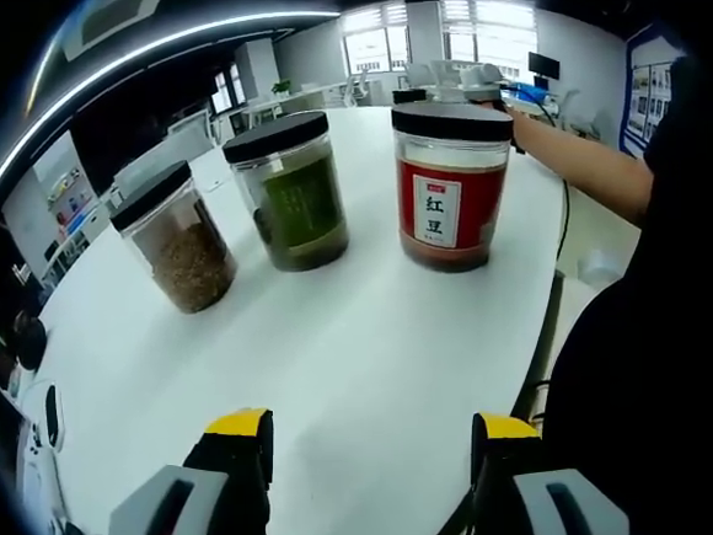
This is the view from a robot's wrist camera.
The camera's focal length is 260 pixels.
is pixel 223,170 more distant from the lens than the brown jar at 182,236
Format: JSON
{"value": true}
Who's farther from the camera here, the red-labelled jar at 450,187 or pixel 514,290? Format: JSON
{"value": "pixel 514,290"}
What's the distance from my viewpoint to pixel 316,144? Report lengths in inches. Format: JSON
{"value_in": 6.4}
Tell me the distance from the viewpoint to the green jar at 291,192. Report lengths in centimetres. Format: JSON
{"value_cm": 17.2}
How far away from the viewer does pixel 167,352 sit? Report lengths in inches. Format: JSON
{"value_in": 7.1}
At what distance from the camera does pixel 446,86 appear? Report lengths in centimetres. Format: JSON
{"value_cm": 153.8}
